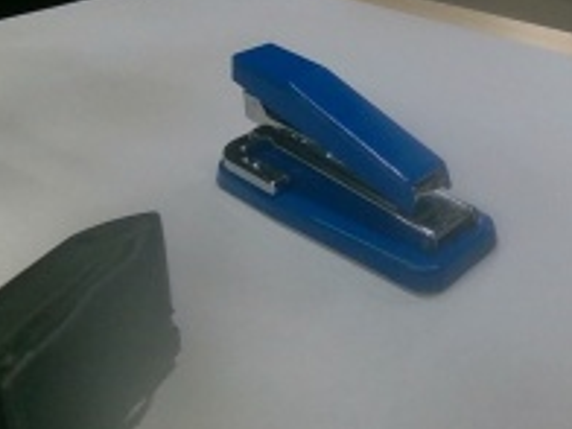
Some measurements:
From where the picture was taken, the spot at column 226, row 176 is about 304 mm away.
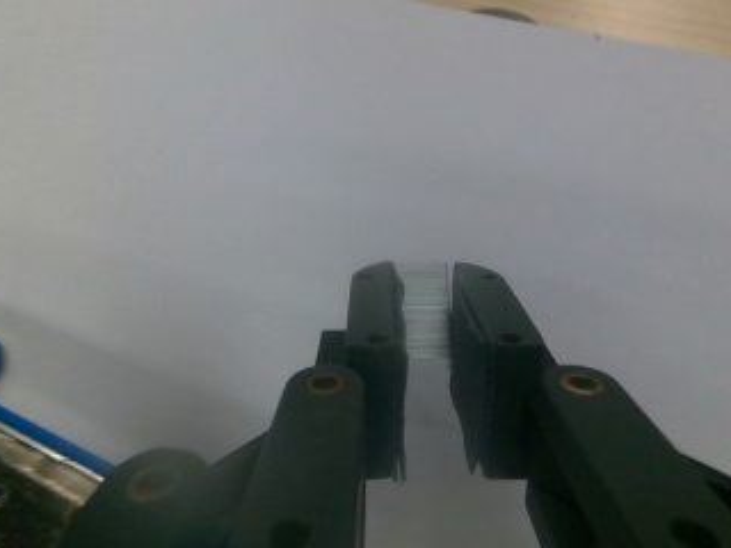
From where the picture was taken, the spot at column 261, row 407 is about 129 mm away.
